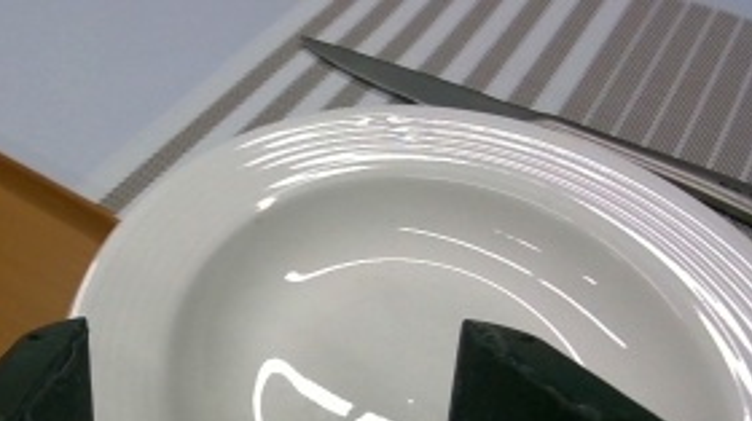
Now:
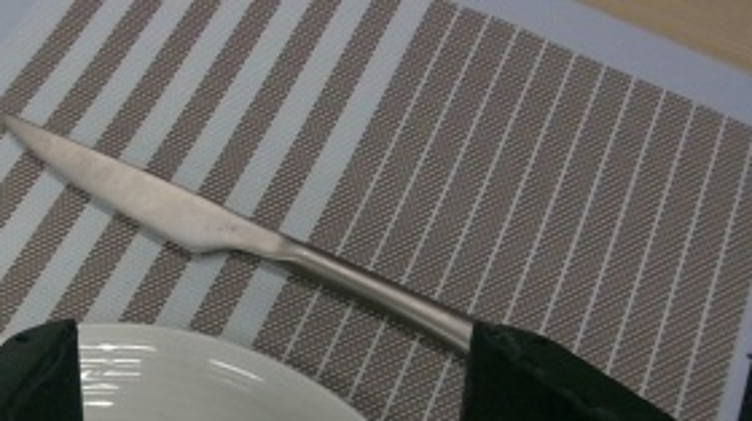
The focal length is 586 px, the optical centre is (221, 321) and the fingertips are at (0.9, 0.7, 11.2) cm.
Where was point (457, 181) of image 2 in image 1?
[678, 96]
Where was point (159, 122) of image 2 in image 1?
[422, 49]
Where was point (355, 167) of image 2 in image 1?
[586, 84]
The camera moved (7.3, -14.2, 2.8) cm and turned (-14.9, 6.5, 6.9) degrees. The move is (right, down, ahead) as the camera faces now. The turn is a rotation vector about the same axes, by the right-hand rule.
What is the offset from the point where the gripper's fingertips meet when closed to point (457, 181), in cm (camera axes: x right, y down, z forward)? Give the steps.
Match in image 1: (678, 96)
Lens distortion: small
Corrected for the turn = (678, 96) rotated by (14.9, -6.5, -6.9) degrees = (599, -132)
Parallax in y = -132 - 181 = -313 px
Pixels from centre = -132 - 321 = -453 px
Depth = (focal length * move down - pixels from centre * move ahead) / parallax = (586 * (-14.2) - (-453) * 2.8) / (-313) = (-8321.2 - (-1268.4)) / (-313) = -7052.8 / (-313) = 22.5 cm
Right of the camera = (x - centre x) * depth / focal length = (457 - 221) * 22.5 / 586 = 9.1 cm
Down from the camera = (y - centre y) * depth / focal length = (181 - 321) * 22.5 / 586 = -5.4 cm
From the fingertips = (right, down, depth) - fingertips = (9.1, -5.4, 22.5) - (0.9, 0.7, 11.2) = (8.2, -6.1, 11.3) cm
Between the fingers? no
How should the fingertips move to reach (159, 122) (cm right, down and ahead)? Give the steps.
Match in image 1: (422, 49)
Lens distortion: small
Corrected for the turn = (422, 49) rotated by (14.9, -6.5, -6.9) degrees = (331, -177)
Parallax in y = -177 - 122 = -299 px
Pixels from centre = -177 - 321 = -498 px
Depth = (focal length * move down - pixels from centre * move ahead) / parallax = (586 * (-14.2) - (-498) * 2.8) / (-299) = (-8321.2 - (-1394.4)) / (-299) = -6926.8 / (-299) = 23.2 cm
Right of the camera = (x - centre x) * depth / focal length = (159 - 221) * 23.2 / 586 = -2.5 cm
Down from the camera = (y - centre y) * depth / focal length = (122 - 321) * 23.2 / 586 = -7.9 cm
From the fingertips = (right, down, depth) - fingertips = (-2.5, -7.9, 23.2) - (0.9, 0.7, 11.2) = (-3.4, -8.6, 12.0) cm
Between the fingers? no
